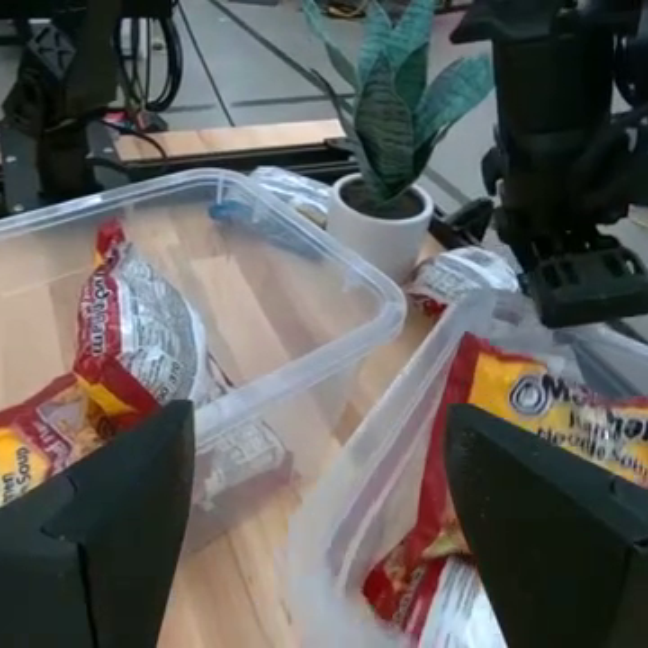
Input: The small potted green plant — how much sideways and how much up or down to line up (cm)? No need to be exact. Answer in a sentence.
Output: To face the small potted green plant head-on, the hand should translate 10cm right and 6cm up.
Input: In the direction the gripper is pointing, how far off is the small potted green plant (cm)? No need to be exact. Answer in a sentence.
Output: The forward offset of the small potted green plant from the gripper's fingertips along the gripper's pointing direction is 41cm.
